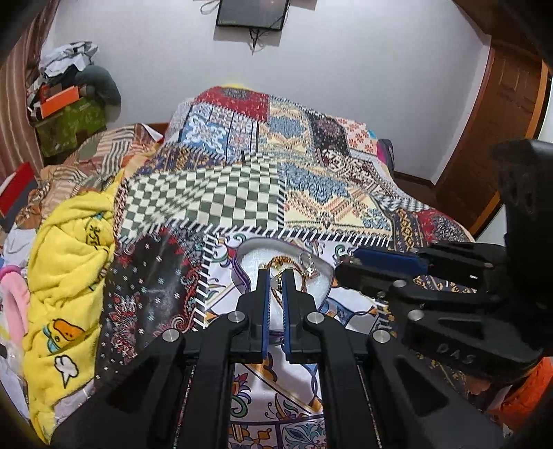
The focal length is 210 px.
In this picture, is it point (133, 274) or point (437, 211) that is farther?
point (437, 211)

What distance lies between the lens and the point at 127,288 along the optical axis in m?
0.210

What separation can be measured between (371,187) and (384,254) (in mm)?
464

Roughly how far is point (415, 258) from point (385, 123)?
5.751 feet

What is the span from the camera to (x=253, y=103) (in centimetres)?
63.6

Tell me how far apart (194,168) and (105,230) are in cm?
23.8

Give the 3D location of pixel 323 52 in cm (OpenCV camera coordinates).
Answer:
(30.3, -111.9, 103.8)

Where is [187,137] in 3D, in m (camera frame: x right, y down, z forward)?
(-0.219, -0.206, 0.454)

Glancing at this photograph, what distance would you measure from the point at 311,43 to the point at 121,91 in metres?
1.359

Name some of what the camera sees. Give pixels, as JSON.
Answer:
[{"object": "small gold ring", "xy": [275, 283]}, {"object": "thin hoop", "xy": [306, 257]}, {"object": "wooden door", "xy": [500, 114]}, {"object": "dark screen", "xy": [252, 13]}]

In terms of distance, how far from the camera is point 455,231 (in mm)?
317

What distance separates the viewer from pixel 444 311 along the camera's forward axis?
7.5 centimetres

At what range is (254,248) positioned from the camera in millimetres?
216

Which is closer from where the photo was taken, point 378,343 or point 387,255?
point 378,343

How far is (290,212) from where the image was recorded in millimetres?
287

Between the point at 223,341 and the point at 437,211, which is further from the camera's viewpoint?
the point at 437,211

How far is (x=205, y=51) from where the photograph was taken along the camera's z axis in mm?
963

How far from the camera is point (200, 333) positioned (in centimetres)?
7.1
